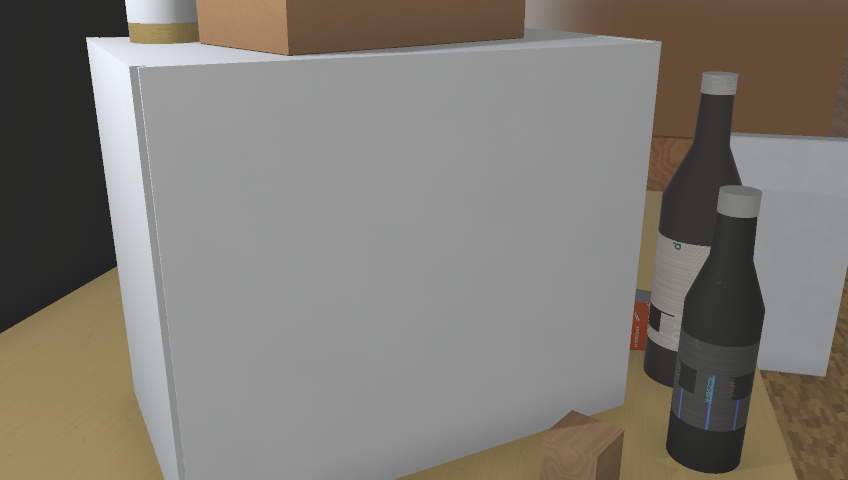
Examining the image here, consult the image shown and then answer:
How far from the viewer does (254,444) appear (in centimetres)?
54.0

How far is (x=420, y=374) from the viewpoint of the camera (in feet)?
1.944

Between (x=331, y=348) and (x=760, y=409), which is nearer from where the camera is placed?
(x=331, y=348)

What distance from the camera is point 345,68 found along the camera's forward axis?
1.607 feet

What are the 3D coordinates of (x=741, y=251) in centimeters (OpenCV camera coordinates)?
(23.9, 0.9, 57.2)

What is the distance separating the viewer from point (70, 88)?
3.065 ft

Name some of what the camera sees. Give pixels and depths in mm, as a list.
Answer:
- block [581, 449]: 572 mm

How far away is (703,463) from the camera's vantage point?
0.619 metres

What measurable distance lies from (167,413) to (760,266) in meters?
1.878

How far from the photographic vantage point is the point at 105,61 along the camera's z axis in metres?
0.530

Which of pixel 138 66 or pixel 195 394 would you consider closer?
pixel 138 66

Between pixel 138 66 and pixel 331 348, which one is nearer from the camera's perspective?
pixel 138 66

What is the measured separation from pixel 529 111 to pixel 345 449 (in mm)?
291

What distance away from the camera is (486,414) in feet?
2.095

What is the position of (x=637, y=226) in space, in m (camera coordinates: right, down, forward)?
(0.185, -0.012, 0.659)

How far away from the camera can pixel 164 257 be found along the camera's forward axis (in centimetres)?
47.0

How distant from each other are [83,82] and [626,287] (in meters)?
0.712

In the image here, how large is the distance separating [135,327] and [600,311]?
39.6 cm
